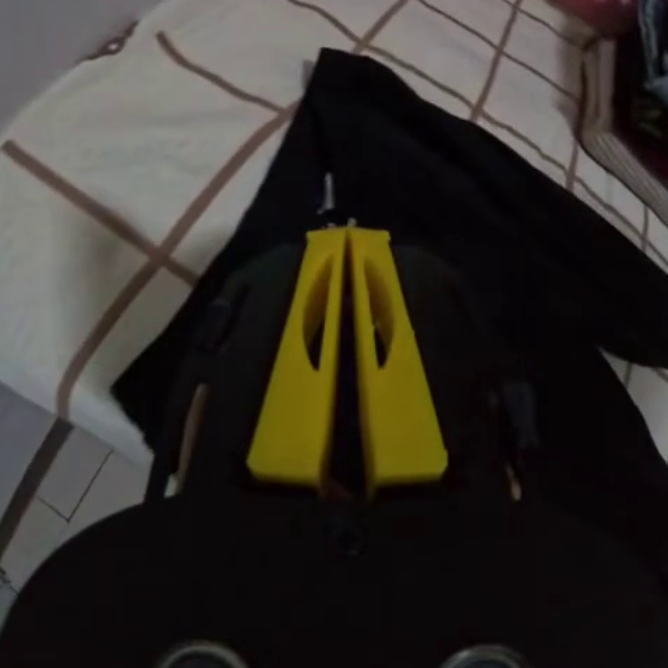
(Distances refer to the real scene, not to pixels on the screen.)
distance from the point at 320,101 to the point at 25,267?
17.7in.
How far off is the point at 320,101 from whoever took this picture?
19.1in.
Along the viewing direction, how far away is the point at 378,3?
23.0in.
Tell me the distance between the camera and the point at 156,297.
17.1in.
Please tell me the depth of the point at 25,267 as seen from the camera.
14.6in.
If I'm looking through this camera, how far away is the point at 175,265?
17.3in.
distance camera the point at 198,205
17.5in.
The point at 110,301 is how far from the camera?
16.4in.
